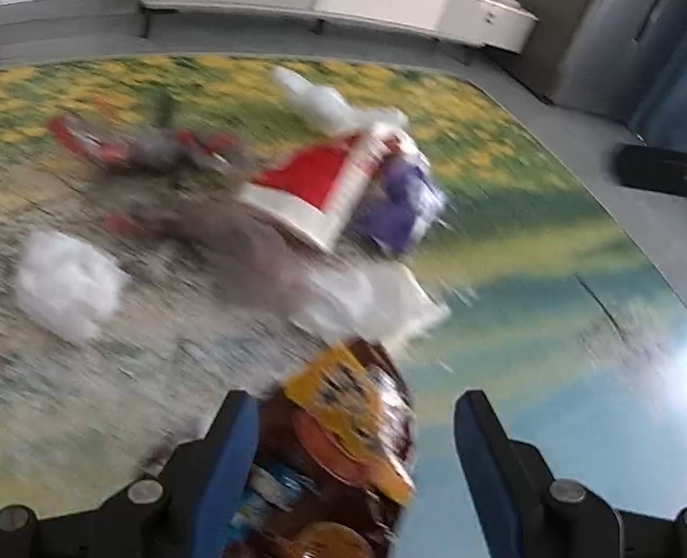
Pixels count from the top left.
The purple packet located at <402, 205> and the crumpled white tissue located at <68, 282>: which of them is farther from the lens?
The purple packet is the more distant one.

The table located at <633, 452> and the brown snack wrapper located at <333, 498>: which of them is farther from the lens?
The table is the more distant one.

Point <593, 266> and point <1, 388>: which of them is farther from the lens?
Point <593, 266> is the more distant one.

Point <537, 14> and point <65, 172>: which of them is farther from the lens?
Point <537, 14> is the more distant one.

Point <263, 276> and point <657, 136>: which of them is farther from the lens?
Point <657, 136> is the more distant one.

Distance of point <144, 6> from the lens (mm)?
It's roughly 1327 millimetres from the lens.

Distance between the table located at <633, 452> and the purple packet located at <402, 205> please
Measure in mm.
Roughly 204 millimetres.

